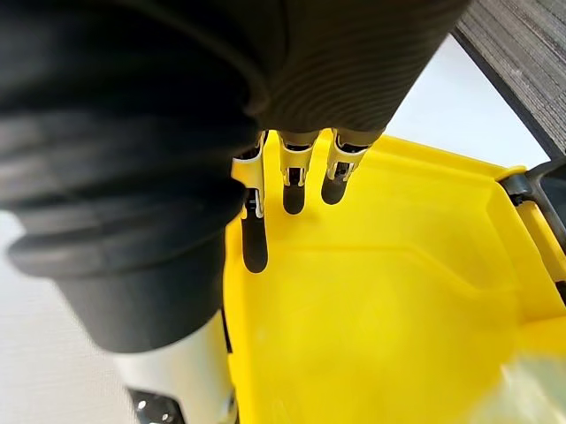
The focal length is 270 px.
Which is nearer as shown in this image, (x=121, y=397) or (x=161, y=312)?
(x=161, y=312)

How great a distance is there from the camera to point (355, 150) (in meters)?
0.121

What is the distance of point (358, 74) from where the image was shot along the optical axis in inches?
2.37

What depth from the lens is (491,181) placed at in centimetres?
27.7

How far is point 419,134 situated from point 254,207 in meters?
0.254

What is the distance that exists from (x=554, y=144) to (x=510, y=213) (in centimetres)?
29.8

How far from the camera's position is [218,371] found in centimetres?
6.9

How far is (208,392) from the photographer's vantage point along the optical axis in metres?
0.067

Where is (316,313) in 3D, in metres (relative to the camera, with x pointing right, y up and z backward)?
(0.028, -0.062, -0.183)

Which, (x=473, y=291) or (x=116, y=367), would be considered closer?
(x=116, y=367)

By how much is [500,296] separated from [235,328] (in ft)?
0.798

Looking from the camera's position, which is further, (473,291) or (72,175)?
(473,291)

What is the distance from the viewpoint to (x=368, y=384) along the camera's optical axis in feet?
0.567

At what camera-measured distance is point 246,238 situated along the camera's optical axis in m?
0.144

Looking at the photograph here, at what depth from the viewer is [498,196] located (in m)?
0.271

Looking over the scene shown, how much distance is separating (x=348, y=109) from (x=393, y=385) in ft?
0.603

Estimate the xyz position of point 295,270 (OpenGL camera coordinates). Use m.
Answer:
(0.015, -0.034, -0.190)
